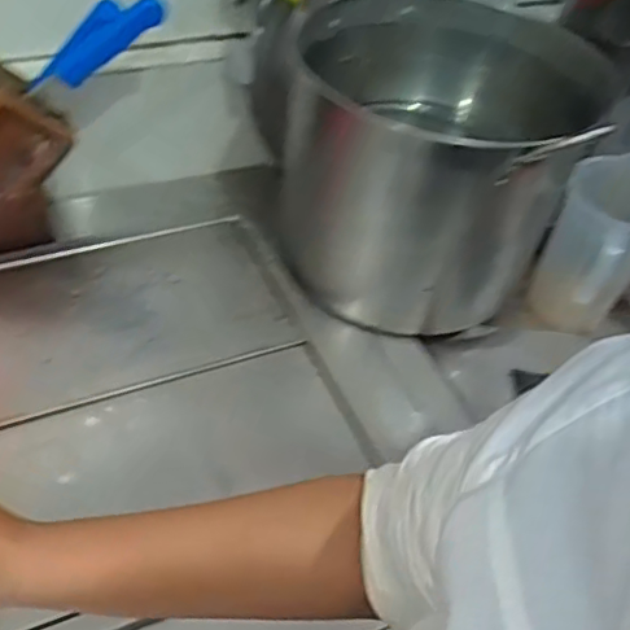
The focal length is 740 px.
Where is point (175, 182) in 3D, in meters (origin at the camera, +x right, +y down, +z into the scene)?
(-0.178, -0.169, 0.944)

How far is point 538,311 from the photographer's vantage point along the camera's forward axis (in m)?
0.887

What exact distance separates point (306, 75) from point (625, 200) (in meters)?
0.405

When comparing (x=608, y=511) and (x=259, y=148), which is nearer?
(x=608, y=511)

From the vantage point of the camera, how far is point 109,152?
0.905 metres

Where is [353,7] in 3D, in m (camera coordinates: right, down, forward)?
(0.040, -0.326, 0.804)

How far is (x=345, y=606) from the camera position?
1.391 ft

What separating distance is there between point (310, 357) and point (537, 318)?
0.968 feet

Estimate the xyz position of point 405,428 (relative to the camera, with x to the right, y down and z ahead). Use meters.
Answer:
(0.090, 0.114, 0.745)

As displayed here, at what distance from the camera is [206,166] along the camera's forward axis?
0.953 metres

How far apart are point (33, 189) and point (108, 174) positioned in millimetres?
159

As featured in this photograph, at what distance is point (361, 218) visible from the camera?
2.427 feet

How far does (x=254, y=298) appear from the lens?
81.3cm

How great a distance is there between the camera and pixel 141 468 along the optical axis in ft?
2.225

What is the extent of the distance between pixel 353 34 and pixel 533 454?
2.204 ft

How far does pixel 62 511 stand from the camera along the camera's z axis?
0.645 m

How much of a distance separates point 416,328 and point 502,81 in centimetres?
26.9

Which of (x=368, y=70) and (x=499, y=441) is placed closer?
(x=499, y=441)

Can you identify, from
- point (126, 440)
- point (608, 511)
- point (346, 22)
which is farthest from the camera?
point (346, 22)

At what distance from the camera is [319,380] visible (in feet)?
2.478

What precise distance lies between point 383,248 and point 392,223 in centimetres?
3.5

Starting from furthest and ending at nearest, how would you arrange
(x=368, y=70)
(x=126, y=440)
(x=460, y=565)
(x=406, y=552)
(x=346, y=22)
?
(x=368, y=70), (x=346, y=22), (x=126, y=440), (x=406, y=552), (x=460, y=565)

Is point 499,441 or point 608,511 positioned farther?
point 499,441
